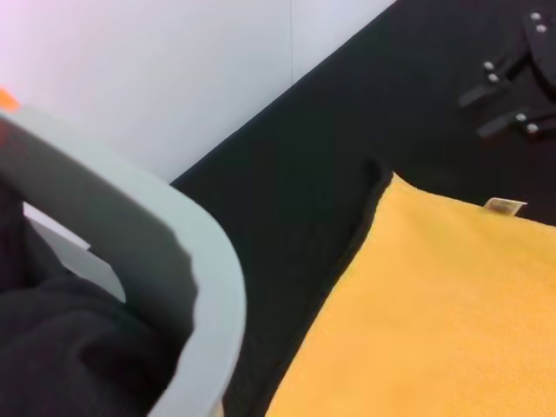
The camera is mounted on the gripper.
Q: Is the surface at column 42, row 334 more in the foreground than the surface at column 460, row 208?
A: yes
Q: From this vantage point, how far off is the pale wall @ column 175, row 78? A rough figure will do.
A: 40 cm
